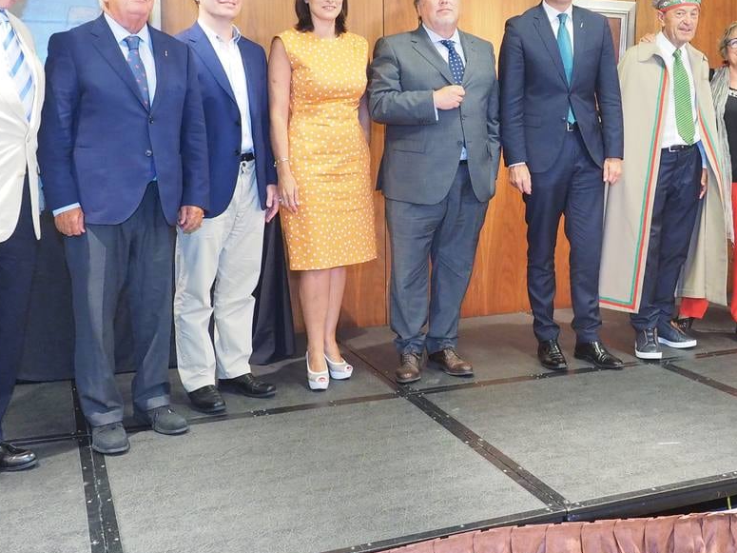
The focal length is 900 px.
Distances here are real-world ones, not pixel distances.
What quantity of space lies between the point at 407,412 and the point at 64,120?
1.49 metres

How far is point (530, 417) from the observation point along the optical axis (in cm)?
314

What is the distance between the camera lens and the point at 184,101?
2.93 meters

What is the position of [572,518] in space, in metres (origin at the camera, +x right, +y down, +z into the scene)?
(0.56, 0.65, 2.44)

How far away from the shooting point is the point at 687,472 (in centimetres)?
267

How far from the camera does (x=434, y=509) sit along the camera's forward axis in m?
2.45

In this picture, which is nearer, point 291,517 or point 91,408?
point 291,517

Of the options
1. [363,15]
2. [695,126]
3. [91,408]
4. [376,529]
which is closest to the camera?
[376,529]

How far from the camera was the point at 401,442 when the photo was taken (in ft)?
9.67

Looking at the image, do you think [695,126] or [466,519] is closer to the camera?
[466,519]

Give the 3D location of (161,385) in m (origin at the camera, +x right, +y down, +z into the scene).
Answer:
(-0.69, 0.36, 3.09)

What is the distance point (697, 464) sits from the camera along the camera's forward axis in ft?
8.92

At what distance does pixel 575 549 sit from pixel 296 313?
2.37 meters

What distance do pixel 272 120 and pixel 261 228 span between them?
0.40m

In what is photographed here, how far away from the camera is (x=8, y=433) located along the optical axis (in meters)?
3.15

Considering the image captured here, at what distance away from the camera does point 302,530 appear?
236 cm

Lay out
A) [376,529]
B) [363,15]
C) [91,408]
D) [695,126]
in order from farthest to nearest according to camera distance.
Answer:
[363,15], [695,126], [91,408], [376,529]

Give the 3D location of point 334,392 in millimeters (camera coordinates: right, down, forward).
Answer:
(-126, 440, 3479)

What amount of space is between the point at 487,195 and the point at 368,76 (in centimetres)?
65

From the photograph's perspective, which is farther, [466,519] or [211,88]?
[211,88]

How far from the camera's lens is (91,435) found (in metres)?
2.98

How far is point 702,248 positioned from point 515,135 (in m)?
1.09

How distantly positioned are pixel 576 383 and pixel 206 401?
4.65 ft
